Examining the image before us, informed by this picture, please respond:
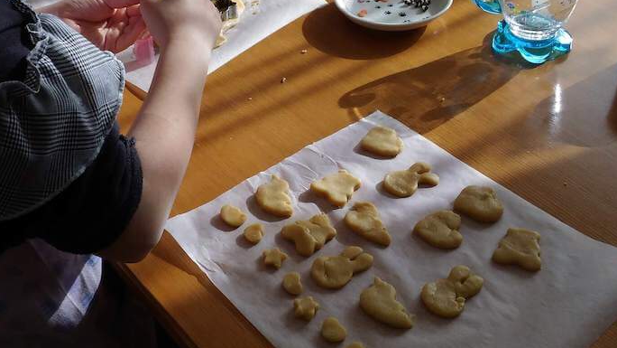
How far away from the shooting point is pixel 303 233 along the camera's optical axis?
0.75 m

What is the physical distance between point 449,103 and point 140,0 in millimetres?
385

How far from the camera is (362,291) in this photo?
0.72m

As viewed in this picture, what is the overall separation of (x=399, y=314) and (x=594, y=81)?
0.41 metres

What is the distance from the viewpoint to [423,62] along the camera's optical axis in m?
0.97

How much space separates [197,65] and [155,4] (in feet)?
0.38

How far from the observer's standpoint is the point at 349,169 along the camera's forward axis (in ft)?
2.73

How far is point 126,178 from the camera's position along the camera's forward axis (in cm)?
67

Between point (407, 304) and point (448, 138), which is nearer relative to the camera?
point (407, 304)

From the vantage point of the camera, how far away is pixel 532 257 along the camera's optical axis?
0.73 meters

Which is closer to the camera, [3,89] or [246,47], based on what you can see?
[3,89]

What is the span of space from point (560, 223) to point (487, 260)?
0.08 metres

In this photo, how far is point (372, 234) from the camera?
0.76 metres

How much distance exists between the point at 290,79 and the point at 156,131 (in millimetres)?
237

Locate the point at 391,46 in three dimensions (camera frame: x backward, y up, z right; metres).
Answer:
(-1.00, 0.16, 0.10)

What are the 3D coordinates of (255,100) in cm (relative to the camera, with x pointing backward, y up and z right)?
(-92, 9, -6)

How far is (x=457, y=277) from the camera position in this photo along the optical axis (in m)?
0.72

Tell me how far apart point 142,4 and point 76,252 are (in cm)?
35

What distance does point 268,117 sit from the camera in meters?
0.89

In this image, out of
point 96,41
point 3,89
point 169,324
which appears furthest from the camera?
point 96,41

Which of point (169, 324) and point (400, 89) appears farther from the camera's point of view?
point (400, 89)

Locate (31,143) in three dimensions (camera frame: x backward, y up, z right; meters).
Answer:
(-0.61, 0.02, -0.22)

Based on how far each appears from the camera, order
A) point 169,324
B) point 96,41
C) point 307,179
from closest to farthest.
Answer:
1. point 169,324
2. point 307,179
3. point 96,41
